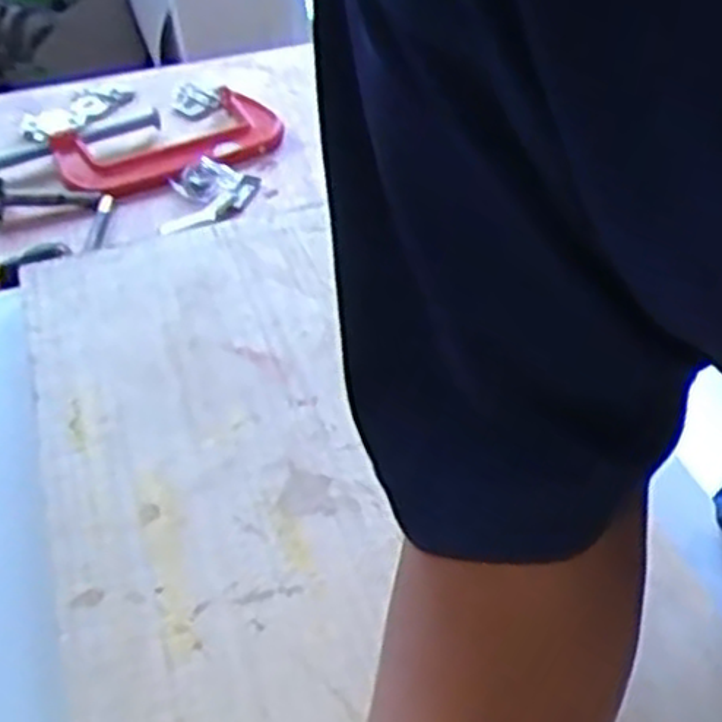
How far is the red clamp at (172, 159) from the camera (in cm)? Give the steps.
Edge pixels: (58, 174), (275, 115)
True span ≈ 17.8 cm
Apparent span = sqrt((275 - 58)^2 + (174 - 115)^2) = 225 px
Focal length ≈ 1000 px
Distance = focal length * true span / apparent span = 1000 * 17.8 / 225 = 79.1 cm
